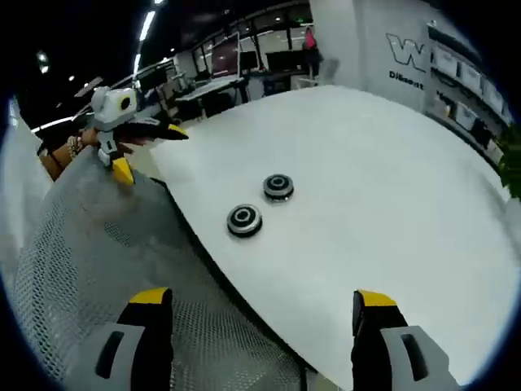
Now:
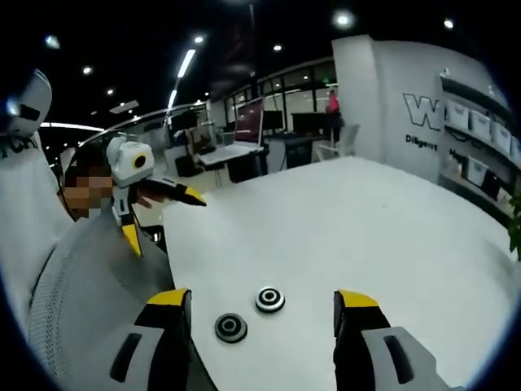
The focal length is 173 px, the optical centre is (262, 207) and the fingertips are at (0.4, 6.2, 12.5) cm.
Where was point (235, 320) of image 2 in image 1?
[249, 209]
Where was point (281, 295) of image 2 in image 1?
[289, 182]
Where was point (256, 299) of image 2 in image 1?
[264, 188]
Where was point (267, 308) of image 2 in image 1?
[277, 194]
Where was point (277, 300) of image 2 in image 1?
[286, 186]
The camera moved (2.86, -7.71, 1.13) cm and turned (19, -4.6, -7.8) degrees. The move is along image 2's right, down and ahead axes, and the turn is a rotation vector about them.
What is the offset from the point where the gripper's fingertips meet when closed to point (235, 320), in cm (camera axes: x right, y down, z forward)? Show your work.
Match in image 1: (249, 209)
Lens distortion: too large to triangulate
Depth ~ 18.9 cm
Right of the camera ~ -3.6 cm
Down from the camera ~ 14.8 cm
Offset = (right, down, depth) - fingertips = (-3.6, 14.8, 18.9) - (0.4, 6.2, 12.5) = (-4.0, 8.6, 6.4) cm
Between the fingers? no
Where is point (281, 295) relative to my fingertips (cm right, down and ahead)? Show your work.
Match in image 1: (289, 182)
Lens distortion: too large to triangulate
Depth ~ 22.1 cm
Right of the camera ~ 2.6 cm
Down from the camera ~ 12.5 cm
Offset = (right, down, depth) - fingertips = (2.6, 12.5, 22.1) - (0.4, 6.2, 12.5) = (2.2, 6.3, 9.6) cm
Between the fingers? no
